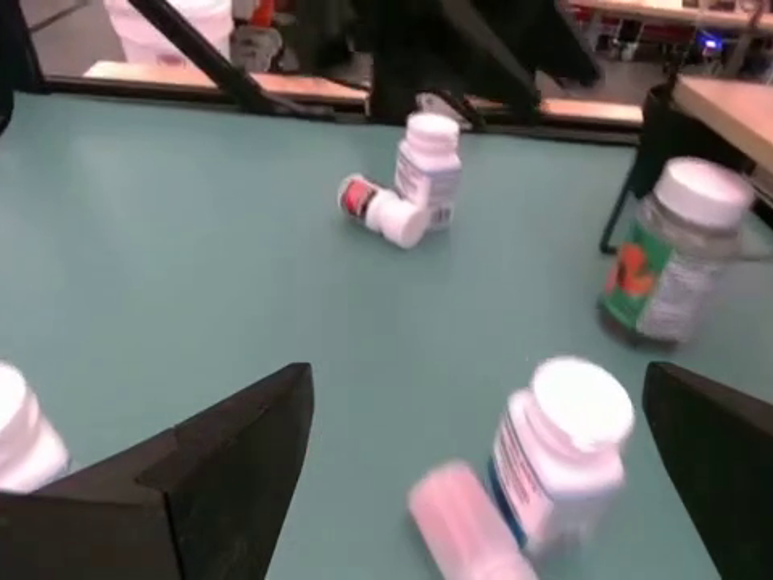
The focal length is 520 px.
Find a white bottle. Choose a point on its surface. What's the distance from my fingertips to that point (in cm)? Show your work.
Where the fingertips would meet: at (478, 380), depth ≈ 10.9 cm
White bottle: at (427, 179), depth ≈ 39.4 cm
Ahead = object depth − fingertip depth = 39.4 − 10.9 = 28.5 cm
Right of the fingertips ≈ -1.0 cm
Down from the fingertips ≈ -10.3 cm
Total distance = √(ahead² + right² + down²) = √(28.5² + (-1.0)² + (-10.3)²) = 30.3 cm
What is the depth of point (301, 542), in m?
0.226
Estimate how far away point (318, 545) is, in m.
0.226
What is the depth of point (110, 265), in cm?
34.5
